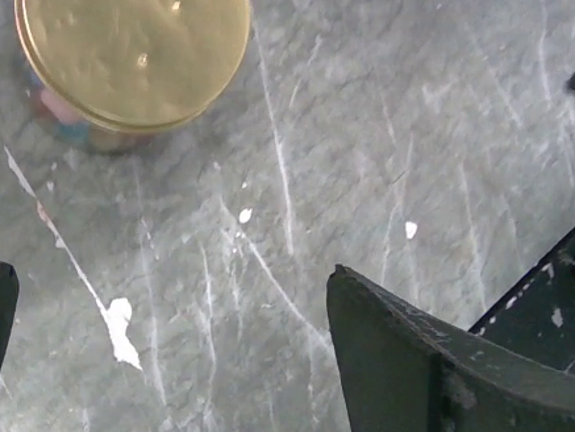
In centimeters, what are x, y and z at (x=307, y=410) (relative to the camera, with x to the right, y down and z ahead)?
(0.9, 10.0, 29.8)

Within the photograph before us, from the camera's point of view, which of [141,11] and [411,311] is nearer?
[411,311]

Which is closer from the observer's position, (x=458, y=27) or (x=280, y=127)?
(x=280, y=127)

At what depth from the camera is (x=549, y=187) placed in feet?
1.336

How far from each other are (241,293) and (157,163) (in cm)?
7.6

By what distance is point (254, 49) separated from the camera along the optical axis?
296 mm

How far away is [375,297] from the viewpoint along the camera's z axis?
0.394 ft

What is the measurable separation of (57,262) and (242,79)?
5.14 inches

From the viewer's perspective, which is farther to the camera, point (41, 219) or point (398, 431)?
point (41, 219)

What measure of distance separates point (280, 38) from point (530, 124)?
19.2cm

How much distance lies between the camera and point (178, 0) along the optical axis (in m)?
0.197

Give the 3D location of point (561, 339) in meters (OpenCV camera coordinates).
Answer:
(0.173, 0.079, 0.400)

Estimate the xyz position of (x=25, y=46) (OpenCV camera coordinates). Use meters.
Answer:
(-0.088, -0.057, 0.179)

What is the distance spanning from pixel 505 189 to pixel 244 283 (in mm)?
195

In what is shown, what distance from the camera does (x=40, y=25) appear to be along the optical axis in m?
0.174

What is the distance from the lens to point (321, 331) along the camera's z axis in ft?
1.003

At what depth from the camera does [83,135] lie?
0.245 m

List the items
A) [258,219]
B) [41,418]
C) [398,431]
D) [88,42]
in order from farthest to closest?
[258,219] > [41,418] > [88,42] > [398,431]

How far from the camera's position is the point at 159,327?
25.9 centimetres

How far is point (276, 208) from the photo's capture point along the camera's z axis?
0.971 feet

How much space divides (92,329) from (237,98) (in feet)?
0.439

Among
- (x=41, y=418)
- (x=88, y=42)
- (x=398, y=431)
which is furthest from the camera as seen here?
(x=41, y=418)

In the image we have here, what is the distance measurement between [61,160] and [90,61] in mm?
72
